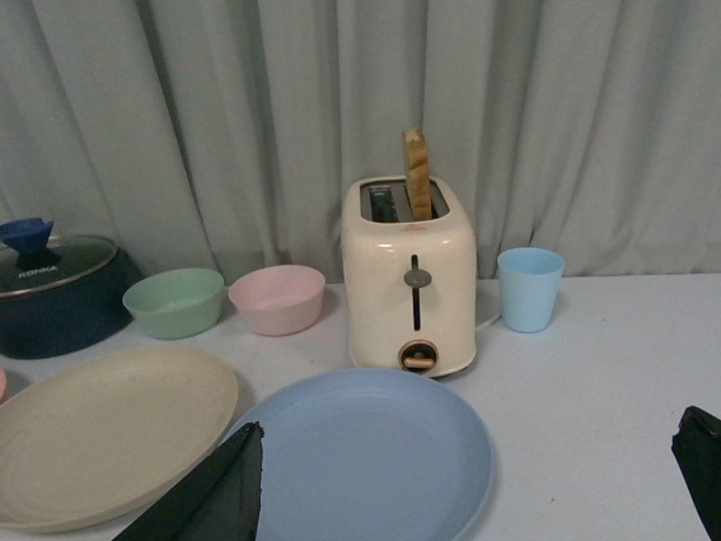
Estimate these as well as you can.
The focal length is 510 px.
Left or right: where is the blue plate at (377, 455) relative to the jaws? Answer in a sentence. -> With the gripper as reference, the blue plate sits to the left.
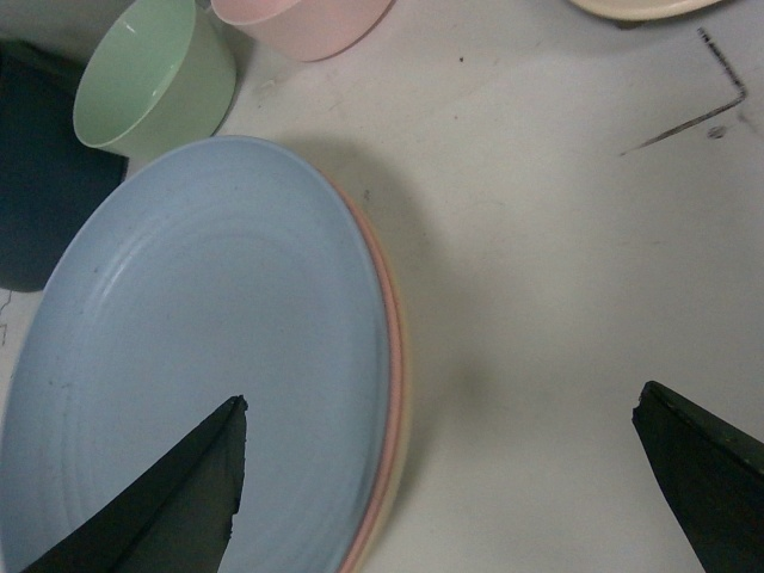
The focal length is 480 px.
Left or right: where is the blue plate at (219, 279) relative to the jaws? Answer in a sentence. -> With the gripper as reference, the blue plate at (219, 279) sits to the left.
